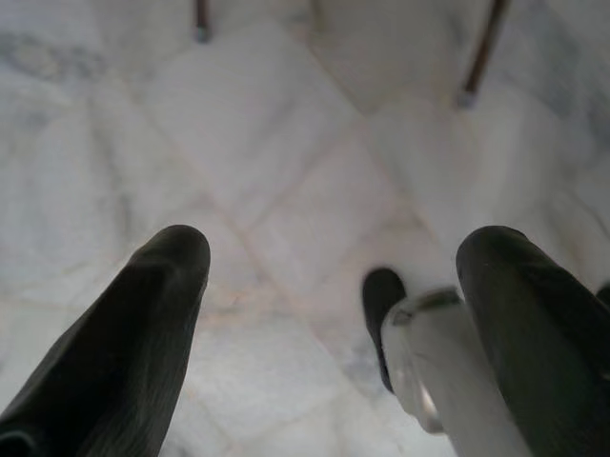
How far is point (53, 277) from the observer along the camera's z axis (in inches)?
27.27

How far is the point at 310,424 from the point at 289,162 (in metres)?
0.433

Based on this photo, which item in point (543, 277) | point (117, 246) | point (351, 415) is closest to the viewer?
point (543, 277)

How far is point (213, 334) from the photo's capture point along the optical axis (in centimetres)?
64.5

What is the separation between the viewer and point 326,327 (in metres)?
0.622

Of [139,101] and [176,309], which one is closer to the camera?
[176,309]

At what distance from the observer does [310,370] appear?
2.039 ft

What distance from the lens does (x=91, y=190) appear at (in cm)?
69.5

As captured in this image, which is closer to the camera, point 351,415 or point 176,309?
point 176,309

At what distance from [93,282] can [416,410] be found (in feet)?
2.063

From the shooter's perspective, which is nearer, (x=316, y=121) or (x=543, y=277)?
(x=543, y=277)

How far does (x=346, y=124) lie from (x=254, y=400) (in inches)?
19.22

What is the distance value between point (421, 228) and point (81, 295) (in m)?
0.606

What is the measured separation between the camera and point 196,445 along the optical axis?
25.16 inches

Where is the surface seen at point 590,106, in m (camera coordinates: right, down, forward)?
(0.456, -0.195, 0.612)

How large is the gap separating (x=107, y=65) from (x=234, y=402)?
660 millimetres

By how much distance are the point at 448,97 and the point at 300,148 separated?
0.257 meters

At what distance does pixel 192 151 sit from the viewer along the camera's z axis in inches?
26.75

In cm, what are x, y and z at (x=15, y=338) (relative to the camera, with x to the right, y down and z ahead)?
(-54.0, 20.7, 69.9)

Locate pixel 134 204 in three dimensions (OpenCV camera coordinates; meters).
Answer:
(-0.309, -0.040, 0.679)

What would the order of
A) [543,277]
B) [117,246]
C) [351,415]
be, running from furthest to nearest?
[117,246]
[351,415]
[543,277]

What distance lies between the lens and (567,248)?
0.584m

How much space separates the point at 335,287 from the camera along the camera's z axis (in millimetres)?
624
